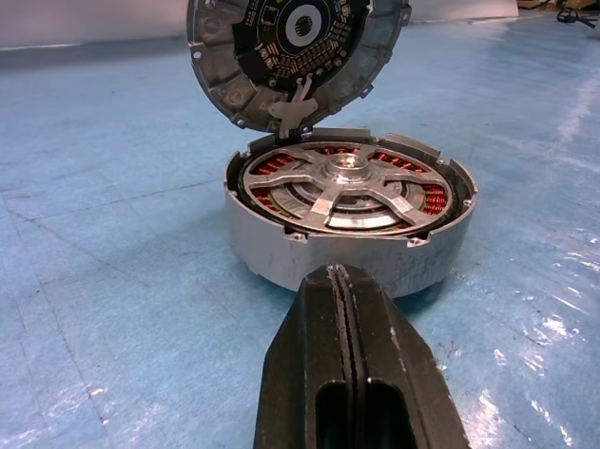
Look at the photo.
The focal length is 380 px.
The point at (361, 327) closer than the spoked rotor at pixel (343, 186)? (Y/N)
Y

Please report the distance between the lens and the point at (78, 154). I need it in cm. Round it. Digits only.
22

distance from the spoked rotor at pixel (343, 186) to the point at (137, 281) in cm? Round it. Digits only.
8

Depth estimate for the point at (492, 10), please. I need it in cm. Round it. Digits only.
82

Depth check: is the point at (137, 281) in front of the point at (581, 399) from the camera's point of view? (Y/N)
N

